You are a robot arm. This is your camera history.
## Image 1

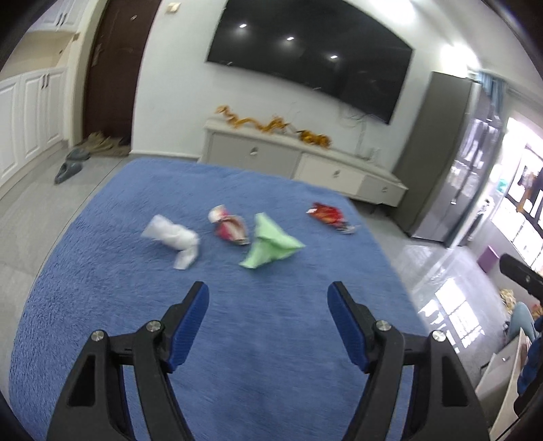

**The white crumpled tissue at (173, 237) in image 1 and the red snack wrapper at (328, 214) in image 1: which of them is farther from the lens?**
My answer is the red snack wrapper.

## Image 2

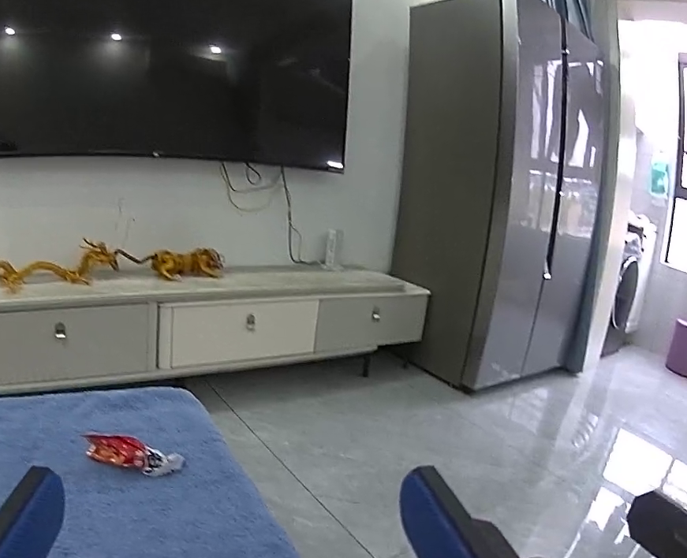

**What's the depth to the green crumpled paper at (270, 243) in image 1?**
That's 11.1 inches.

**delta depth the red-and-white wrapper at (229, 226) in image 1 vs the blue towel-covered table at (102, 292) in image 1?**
Estimated 4.6 inches.

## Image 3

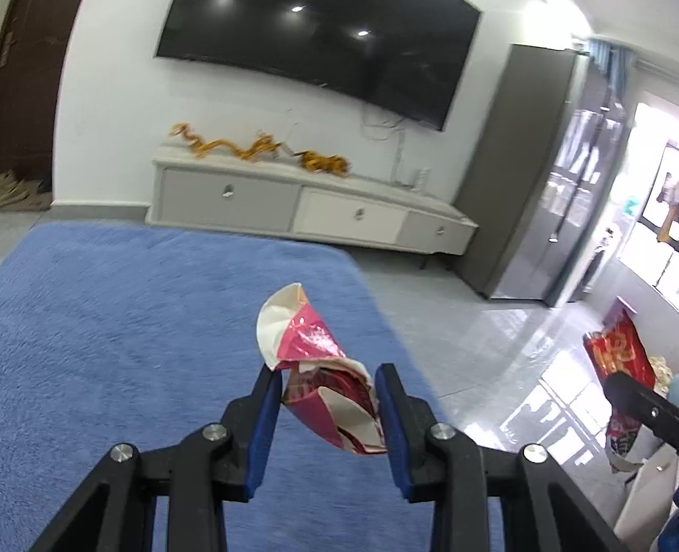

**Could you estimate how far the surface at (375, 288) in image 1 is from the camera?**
I'd estimate 12.0 inches.

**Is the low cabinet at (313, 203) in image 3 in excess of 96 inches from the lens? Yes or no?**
no

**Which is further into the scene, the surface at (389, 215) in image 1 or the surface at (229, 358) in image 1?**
Farther: the surface at (389, 215) in image 1

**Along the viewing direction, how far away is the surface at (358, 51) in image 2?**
Around 79.6 inches.

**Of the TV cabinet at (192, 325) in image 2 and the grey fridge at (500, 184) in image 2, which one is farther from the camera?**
The grey fridge is more distant.

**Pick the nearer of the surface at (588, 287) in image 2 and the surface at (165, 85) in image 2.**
The surface at (165, 85) in image 2 is the nearer one.

